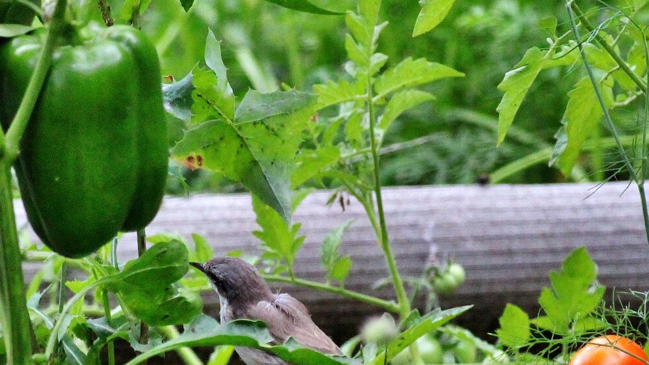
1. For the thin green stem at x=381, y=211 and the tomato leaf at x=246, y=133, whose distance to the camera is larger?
Ranking the thin green stem at x=381, y=211 and the tomato leaf at x=246, y=133 by depth, the farther comes out as the thin green stem.
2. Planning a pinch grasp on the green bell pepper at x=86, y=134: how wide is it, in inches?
The estimated width of the green bell pepper at x=86, y=134 is 2.7 in.
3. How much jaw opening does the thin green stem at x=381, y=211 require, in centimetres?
The width across the thin green stem at x=381, y=211 works out to 0.6 cm.
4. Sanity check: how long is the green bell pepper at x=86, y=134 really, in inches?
Judging from the image, the green bell pepper at x=86, y=134 is about 4.1 in long.
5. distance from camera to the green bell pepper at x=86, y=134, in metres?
The range from the camera to the green bell pepper at x=86, y=134 is 0.615 m.
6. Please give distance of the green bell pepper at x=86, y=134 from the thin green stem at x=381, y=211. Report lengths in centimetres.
The distance of the green bell pepper at x=86, y=134 from the thin green stem at x=381, y=211 is about 35.3 cm.
